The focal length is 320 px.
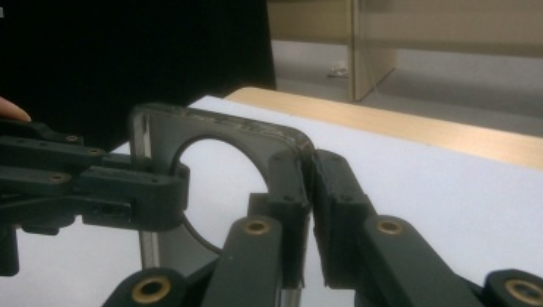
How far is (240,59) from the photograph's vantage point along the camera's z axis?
1.504 metres

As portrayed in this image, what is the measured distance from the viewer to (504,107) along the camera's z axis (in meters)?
1.603

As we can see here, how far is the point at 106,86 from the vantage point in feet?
3.555

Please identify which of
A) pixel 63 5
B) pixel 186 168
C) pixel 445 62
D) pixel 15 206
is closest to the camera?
pixel 15 206

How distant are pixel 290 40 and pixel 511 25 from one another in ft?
3.592

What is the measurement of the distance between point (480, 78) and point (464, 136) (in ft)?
6.058

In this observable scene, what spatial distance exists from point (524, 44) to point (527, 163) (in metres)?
1.267

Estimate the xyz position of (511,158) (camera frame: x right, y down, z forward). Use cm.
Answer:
(27.2, 0.6, 35.4)

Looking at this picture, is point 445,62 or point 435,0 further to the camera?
point 445,62

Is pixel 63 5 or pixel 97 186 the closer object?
pixel 97 186

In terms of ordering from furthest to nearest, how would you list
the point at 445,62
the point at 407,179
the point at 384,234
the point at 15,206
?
the point at 445,62
the point at 407,179
the point at 15,206
the point at 384,234

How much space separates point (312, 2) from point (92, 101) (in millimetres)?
1211

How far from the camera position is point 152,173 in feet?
0.454

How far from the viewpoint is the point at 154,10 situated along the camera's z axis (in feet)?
3.974

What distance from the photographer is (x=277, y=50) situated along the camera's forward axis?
114.99 inches

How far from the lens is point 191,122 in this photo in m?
0.122

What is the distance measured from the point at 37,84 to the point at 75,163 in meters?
0.983

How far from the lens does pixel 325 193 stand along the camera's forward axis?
8.3cm

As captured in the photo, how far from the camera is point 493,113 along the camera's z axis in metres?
1.569

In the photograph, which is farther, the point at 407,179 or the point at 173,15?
the point at 173,15

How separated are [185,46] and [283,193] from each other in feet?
4.680

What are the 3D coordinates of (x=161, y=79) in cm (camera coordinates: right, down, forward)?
(-44.3, -29.9, 129.1)

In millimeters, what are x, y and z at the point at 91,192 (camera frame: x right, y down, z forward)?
(-71, 15, 126)
